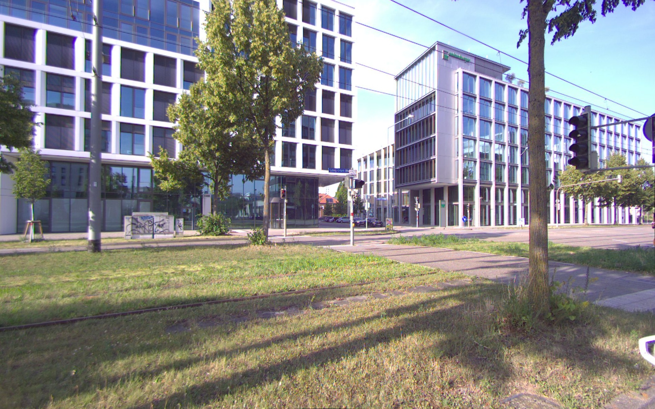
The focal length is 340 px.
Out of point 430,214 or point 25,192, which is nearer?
point 25,192

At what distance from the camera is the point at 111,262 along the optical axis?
366 inches

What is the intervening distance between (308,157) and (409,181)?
85.0ft

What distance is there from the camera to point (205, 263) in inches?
349

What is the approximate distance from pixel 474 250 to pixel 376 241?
543 centimetres

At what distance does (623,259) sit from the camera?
871 centimetres

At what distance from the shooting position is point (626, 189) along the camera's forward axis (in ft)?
188

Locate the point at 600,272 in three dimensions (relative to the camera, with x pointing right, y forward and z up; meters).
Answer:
(6.41, 7.97, -1.48)

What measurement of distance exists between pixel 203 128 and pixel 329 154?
29360 mm

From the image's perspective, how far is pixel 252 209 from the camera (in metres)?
39.6

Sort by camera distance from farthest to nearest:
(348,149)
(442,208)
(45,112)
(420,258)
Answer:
(442,208), (348,149), (45,112), (420,258)

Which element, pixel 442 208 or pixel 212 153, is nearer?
pixel 212 153

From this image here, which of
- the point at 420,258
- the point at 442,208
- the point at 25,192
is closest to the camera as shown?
the point at 420,258

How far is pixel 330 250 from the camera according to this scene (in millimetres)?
11231

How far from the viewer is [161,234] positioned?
21337 mm

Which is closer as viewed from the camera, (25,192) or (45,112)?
(25,192)

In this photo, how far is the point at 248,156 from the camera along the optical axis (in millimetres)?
24403

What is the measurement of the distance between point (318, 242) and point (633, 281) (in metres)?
11.6

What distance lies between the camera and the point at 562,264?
874 centimetres

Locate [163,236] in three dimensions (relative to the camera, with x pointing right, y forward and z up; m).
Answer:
(-9.60, 19.43, -1.65)

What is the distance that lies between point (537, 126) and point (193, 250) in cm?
1061

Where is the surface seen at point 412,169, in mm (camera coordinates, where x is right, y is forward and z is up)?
(15083, 61700, 6642)

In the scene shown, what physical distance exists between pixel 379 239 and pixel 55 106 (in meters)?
30.2
